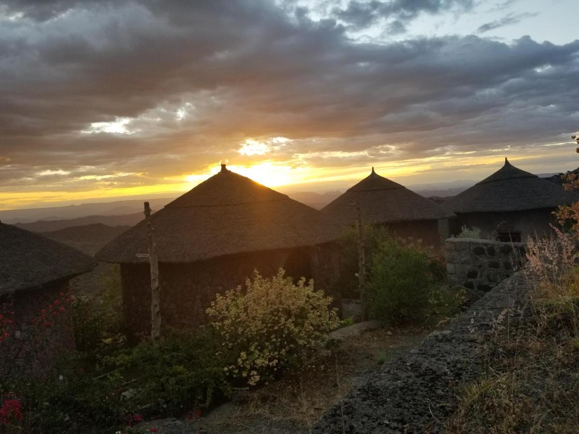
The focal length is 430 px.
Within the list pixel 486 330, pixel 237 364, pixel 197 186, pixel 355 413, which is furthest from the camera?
pixel 197 186

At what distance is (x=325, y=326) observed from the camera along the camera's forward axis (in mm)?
7594

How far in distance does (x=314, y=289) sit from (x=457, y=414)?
1081cm

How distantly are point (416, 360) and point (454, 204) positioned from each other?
67.4ft

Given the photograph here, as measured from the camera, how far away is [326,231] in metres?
13.6

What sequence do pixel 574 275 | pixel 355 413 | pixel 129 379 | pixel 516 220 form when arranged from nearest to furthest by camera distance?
pixel 355 413 → pixel 574 275 → pixel 129 379 → pixel 516 220

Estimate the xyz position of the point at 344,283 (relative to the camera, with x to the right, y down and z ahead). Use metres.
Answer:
(1.90, 2.32, 14.95)

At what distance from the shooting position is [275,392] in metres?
6.81

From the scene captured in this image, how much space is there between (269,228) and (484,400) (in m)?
10.5

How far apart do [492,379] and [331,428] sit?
1.09 metres

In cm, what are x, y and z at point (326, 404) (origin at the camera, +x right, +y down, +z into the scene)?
(53, 265, 610)

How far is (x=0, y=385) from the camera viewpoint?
5309mm

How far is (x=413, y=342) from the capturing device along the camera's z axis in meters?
8.73

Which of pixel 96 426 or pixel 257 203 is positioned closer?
pixel 96 426

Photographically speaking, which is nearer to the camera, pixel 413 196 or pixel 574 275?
pixel 574 275

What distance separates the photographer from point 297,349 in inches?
300

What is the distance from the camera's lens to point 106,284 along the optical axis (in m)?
15.1

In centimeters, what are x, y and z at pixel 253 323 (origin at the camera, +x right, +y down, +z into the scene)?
(-61, 177, 716)

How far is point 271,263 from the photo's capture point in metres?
12.5

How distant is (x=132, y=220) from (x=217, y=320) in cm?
7598

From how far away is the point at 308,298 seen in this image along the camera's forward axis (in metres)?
8.62

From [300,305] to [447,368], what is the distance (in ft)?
14.7

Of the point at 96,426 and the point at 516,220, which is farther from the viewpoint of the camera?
the point at 516,220
